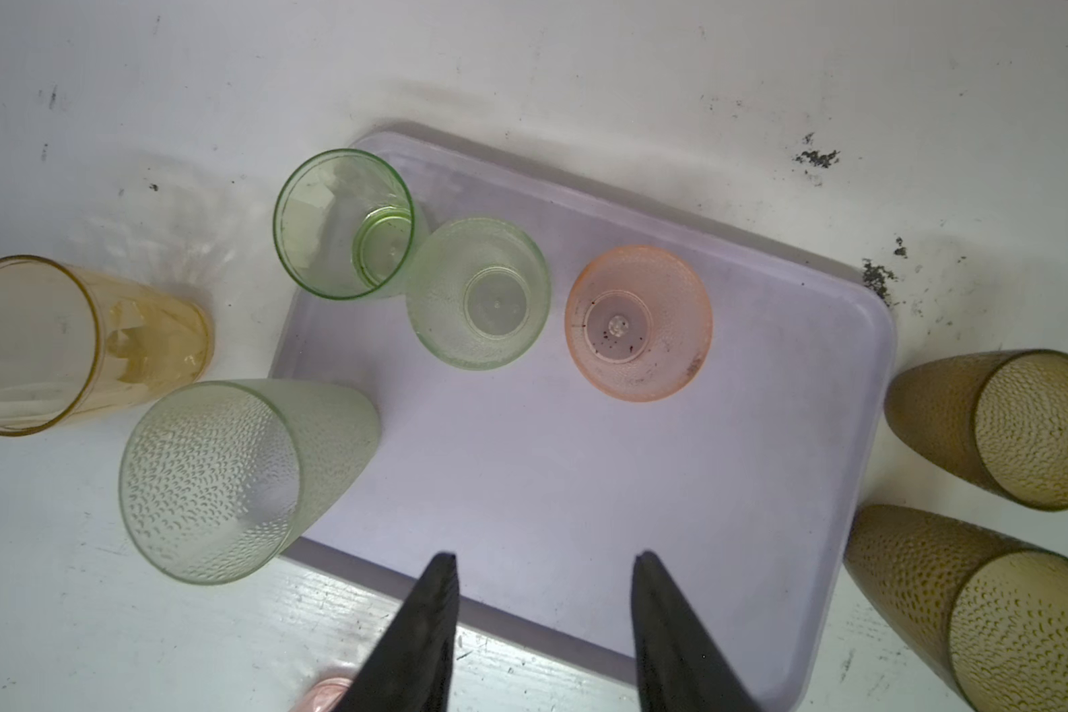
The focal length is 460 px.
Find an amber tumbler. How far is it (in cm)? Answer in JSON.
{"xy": [1008, 618], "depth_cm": 23.7}
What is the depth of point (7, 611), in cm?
30.5
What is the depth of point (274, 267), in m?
0.32
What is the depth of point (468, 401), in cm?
30.4
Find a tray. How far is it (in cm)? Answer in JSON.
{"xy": [523, 472], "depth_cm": 30.0}
